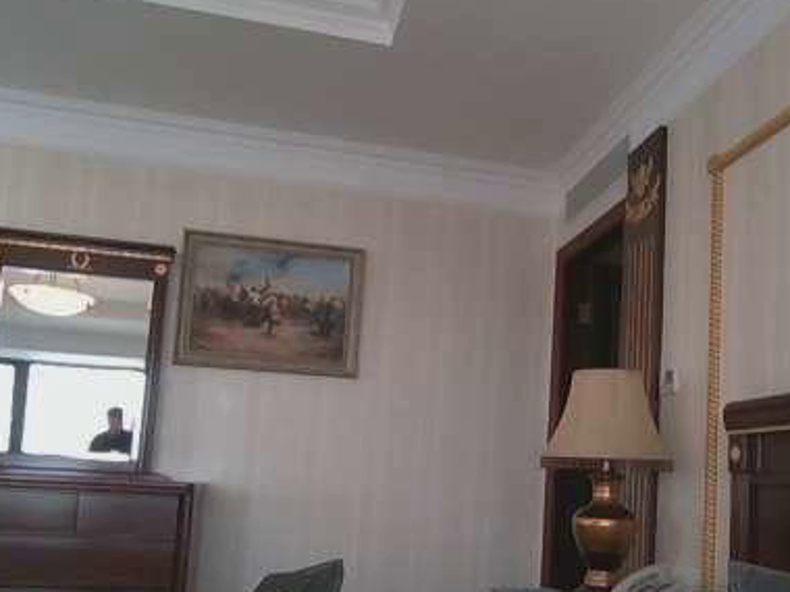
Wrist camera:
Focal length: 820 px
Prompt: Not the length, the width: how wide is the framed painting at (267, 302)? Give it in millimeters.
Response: 785 millimeters

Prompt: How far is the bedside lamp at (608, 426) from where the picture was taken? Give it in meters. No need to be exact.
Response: 2.56 meters

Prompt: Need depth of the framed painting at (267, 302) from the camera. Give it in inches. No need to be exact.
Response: 144 inches

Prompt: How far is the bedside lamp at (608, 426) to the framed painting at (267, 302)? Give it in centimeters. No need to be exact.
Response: 183 centimeters

